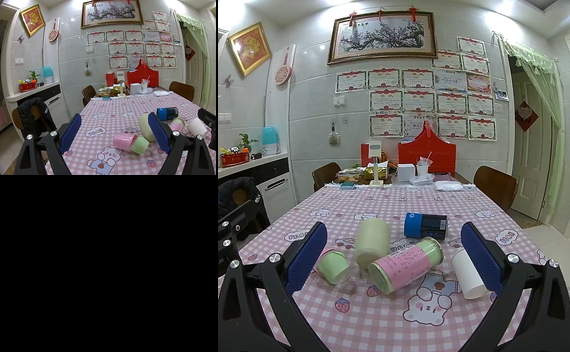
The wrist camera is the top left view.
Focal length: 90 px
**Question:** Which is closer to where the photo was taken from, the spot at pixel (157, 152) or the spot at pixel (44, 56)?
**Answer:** The spot at pixel (157, 152)

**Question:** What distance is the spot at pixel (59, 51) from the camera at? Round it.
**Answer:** Roughly 4 feet

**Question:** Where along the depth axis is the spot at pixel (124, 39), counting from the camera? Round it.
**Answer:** Roughly 4 feet

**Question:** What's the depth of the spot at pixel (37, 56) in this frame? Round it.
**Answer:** Roughly 4 feet

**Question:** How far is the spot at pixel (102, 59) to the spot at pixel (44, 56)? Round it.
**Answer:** Roughly 4 feet

